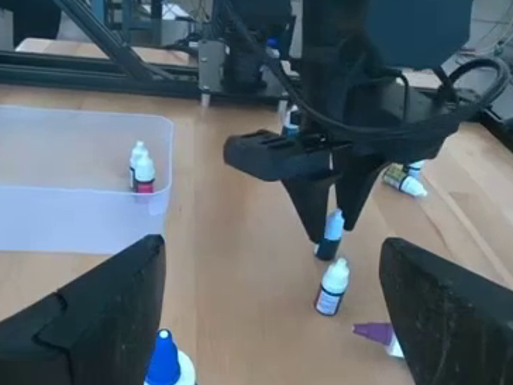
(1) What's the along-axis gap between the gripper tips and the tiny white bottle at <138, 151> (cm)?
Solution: That'd be 30.7 cm.
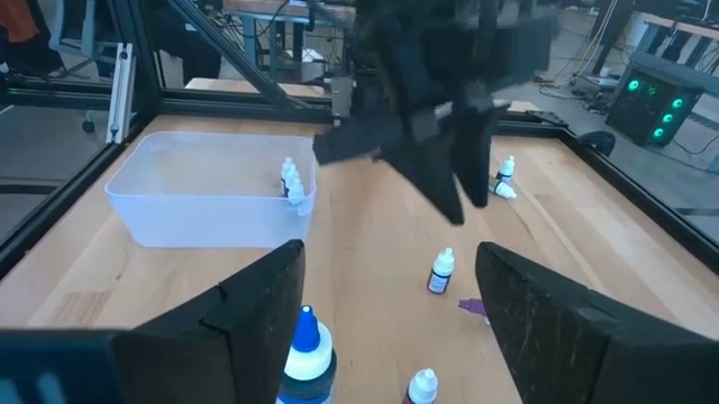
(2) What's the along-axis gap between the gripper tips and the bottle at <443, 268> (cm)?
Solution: That'd be 18.8 cm.
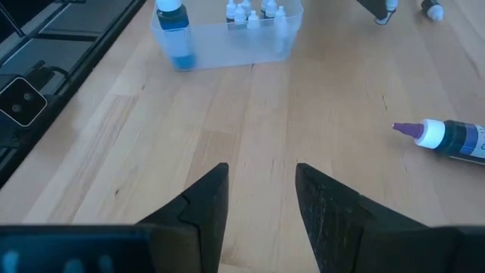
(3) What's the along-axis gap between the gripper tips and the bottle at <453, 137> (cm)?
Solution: That'd be 11.1 cm.
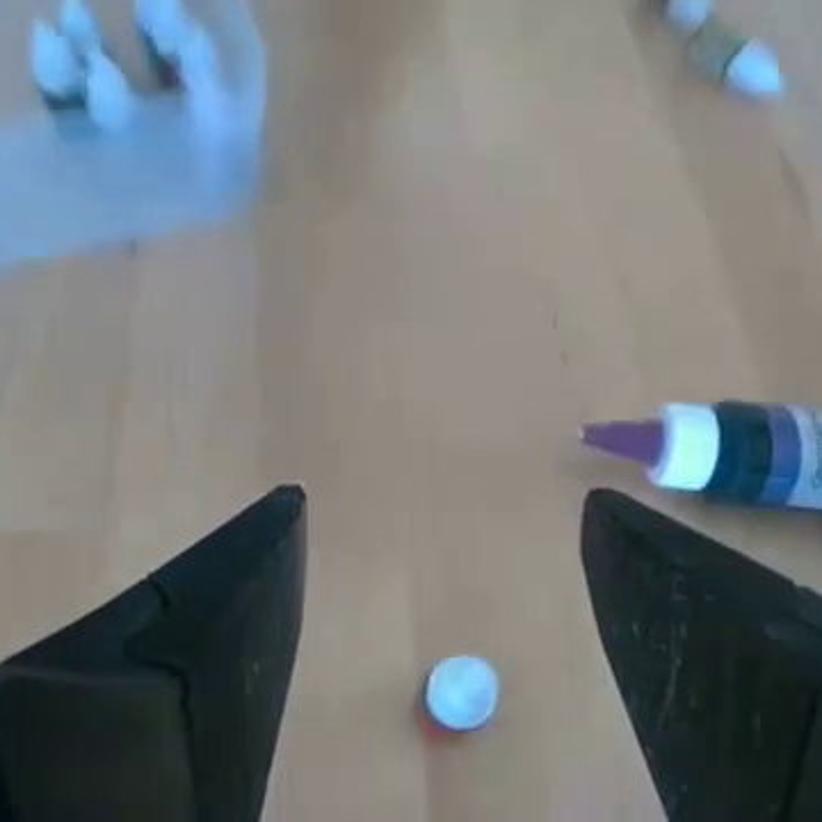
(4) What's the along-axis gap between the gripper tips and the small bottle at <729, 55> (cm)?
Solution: That'd be 29.0 cm.
